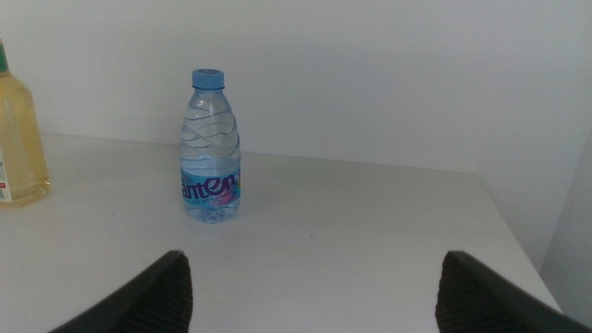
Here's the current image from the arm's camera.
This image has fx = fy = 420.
Find the distance between the surface at (397, 43) and the surface at (389, 158). [cm]
=> 17.7
Find the distance between the surface at (302, 298) and the surface at (127, 32). [cm]
=> 47.3
Find the distance between the surface at (345, 61) and the surface at (69, 33). [cm]
=> 41.4
Which has more distance from the camera: the surface at (302, 298) or the surface at (345, 61)?
=> surface at (345, 61)
